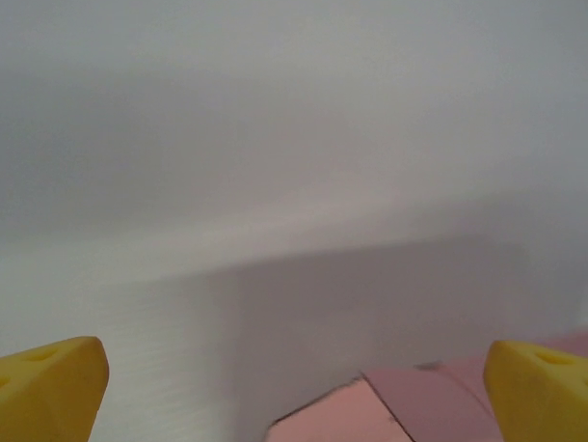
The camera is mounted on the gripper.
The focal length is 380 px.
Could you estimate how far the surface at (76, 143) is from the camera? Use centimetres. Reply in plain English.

The range from the camera to the surface at (76, 143) is 22.2 cm.

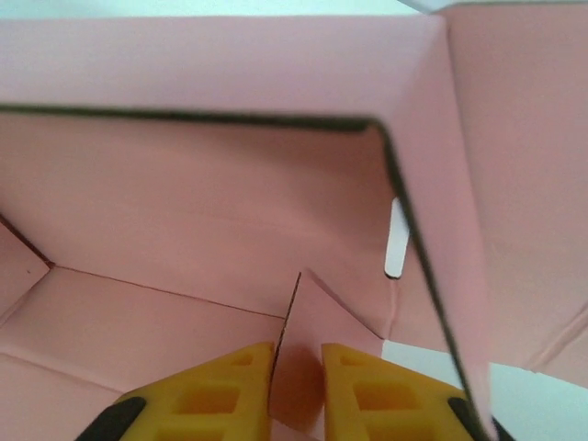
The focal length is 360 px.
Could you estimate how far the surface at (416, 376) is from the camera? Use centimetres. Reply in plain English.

The range from the camera to the surface at (416, 376) is 7.2 cm.

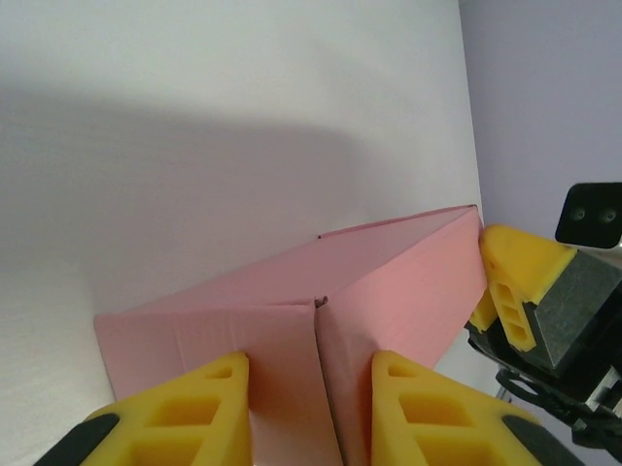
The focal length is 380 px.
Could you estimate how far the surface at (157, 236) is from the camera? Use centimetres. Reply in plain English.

The range from the camera to the surface at (157, 236) is 15.7 cm.

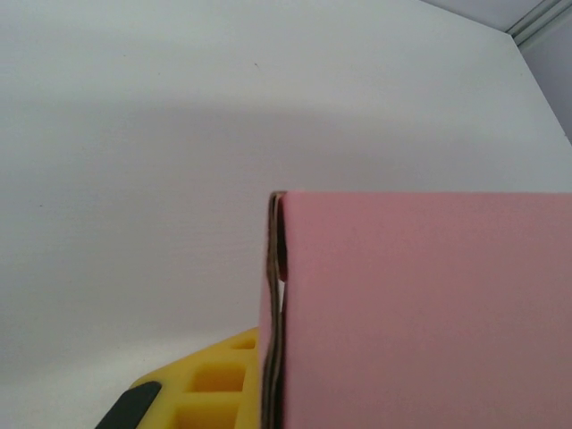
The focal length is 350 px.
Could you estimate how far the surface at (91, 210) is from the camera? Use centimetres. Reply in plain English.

The range from the camera to the surface at (91, 210) is 18.3 cm.

